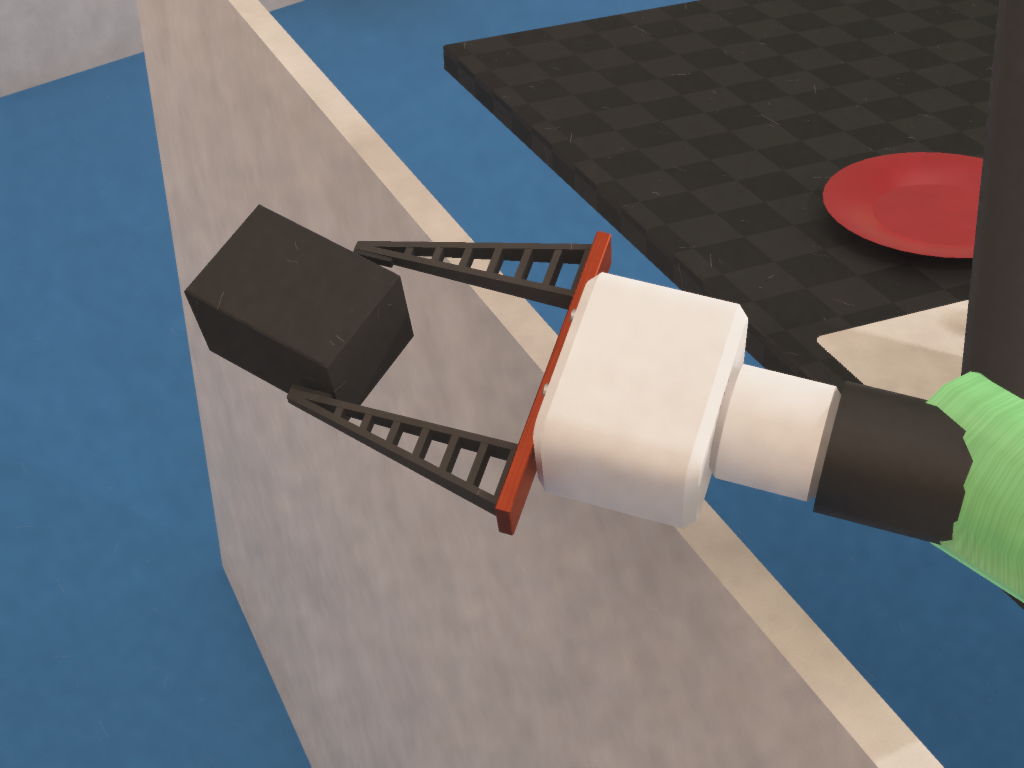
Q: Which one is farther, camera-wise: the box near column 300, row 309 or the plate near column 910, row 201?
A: plate
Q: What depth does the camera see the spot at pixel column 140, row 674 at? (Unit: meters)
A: 1.81
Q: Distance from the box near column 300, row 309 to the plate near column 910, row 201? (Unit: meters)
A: 0.88
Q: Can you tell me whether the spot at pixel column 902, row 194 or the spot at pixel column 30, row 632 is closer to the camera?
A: spot at pixel column 902, row 194
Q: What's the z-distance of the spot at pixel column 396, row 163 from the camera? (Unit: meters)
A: 0.95
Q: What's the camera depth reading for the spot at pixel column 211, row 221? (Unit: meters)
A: 1.48
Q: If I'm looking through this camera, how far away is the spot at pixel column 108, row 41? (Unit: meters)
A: 3.35
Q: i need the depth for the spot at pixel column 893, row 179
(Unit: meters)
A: 1.41
